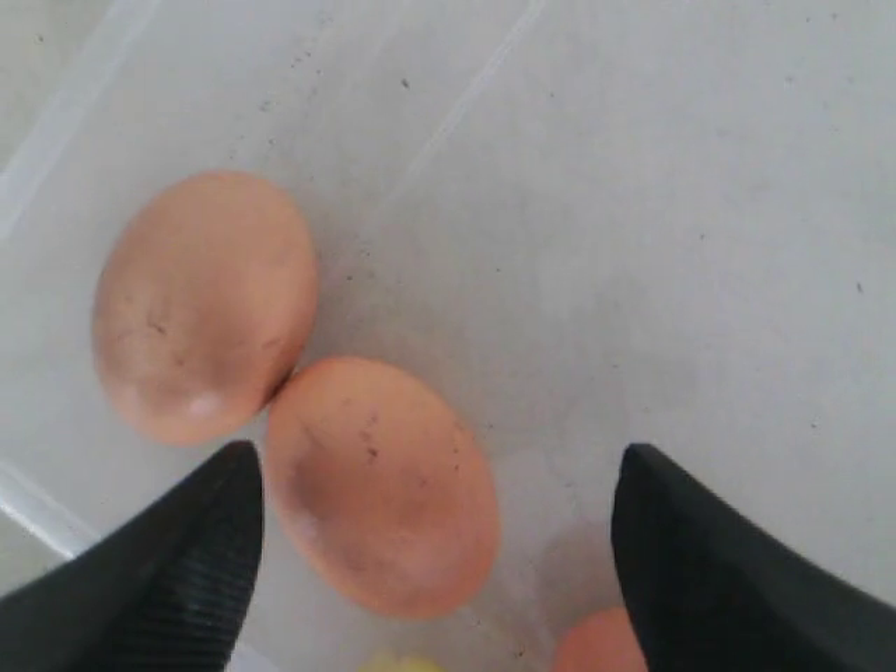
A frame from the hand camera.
<question>gripper aperture needed for the neighbour egg, in inches? Just the number.</question>
<answer>1.6</answer>
<question>What distance separates the neighbour egg from the camera, in inches? Just the number.</question>
<answer>5.1</answer>
